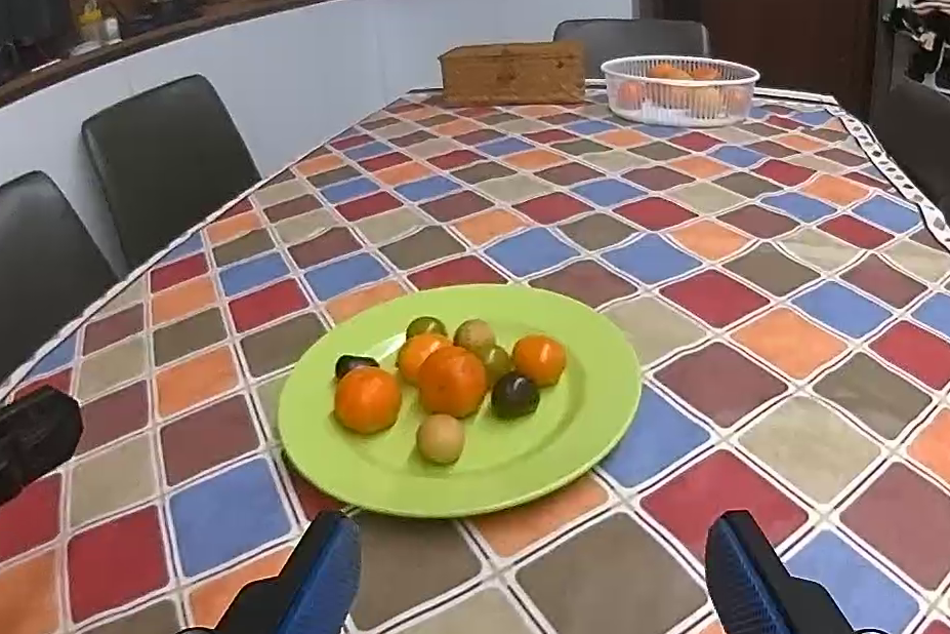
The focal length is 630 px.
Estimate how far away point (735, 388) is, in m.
0.389
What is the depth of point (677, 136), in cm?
86.3
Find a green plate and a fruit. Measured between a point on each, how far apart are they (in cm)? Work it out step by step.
Green plate: at (514, 463), depth ≈ 33.2 cm
Fruit: at (367, 398), depth ≈ 35.0 cm
Offset across the image ≈ 9.0 cm
Depth offset = 35.0 - 33.2 = 1.8 cm
Distance = sqrt(offset across the image^2 + depth offset^2) = sqrt(9.0^2 + 1.8^2) = 9.2 cm
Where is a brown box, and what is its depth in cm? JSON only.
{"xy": [486, 74], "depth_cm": 105.1}
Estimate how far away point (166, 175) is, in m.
1.069
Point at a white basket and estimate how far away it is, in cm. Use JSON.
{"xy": [639, 96], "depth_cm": 89.6}
